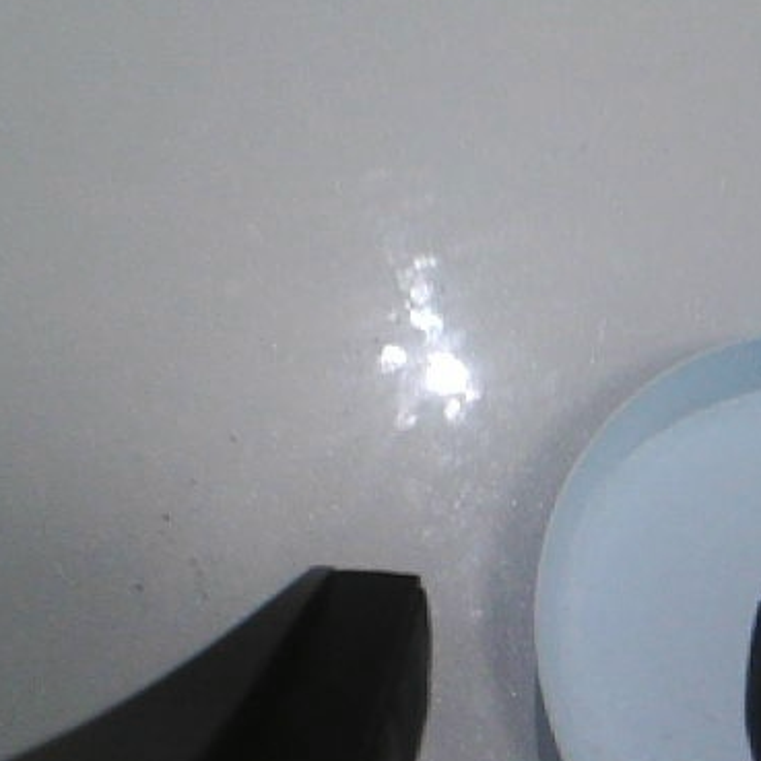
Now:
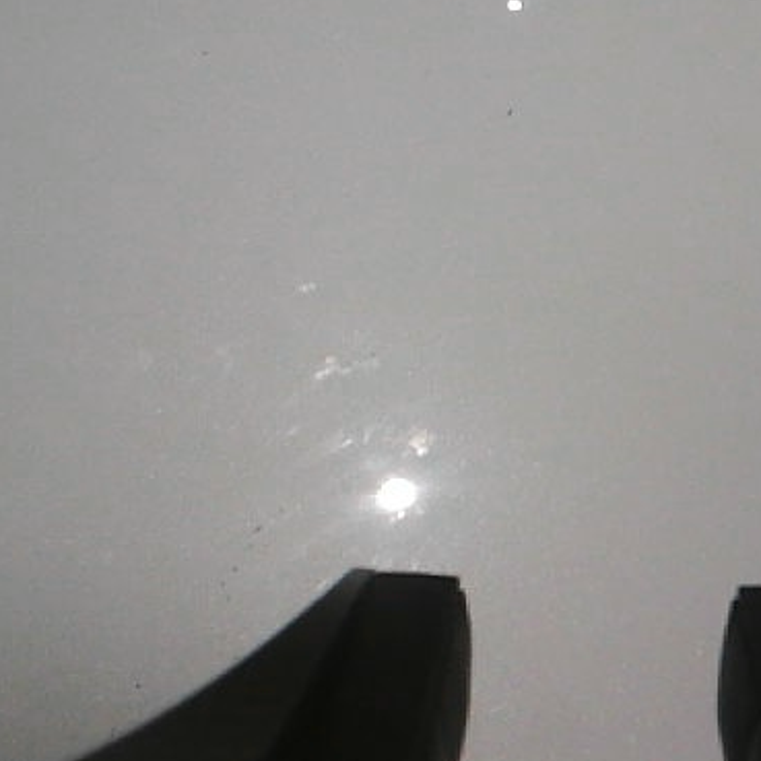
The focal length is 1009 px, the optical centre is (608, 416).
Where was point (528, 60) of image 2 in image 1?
out of view
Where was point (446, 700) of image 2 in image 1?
on the gripper
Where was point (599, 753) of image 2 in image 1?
out of view
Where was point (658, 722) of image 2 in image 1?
out of view
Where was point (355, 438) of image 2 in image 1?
[548, 227]
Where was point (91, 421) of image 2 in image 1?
[250, 122]
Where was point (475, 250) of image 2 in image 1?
[729, 57]
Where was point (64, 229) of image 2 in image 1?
out of view
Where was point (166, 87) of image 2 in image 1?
out of view
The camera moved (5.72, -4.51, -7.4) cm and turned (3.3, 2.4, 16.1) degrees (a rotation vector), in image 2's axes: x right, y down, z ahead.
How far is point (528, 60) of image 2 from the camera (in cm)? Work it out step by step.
Match in image 1: out of view, so can't triangulate
Estimated depth ≈ 55.5 cm
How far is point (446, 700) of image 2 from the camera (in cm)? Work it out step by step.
Match in image 1: it moves with the camera, so can't triangulate
Estimated depth ≈ 10.1 cm
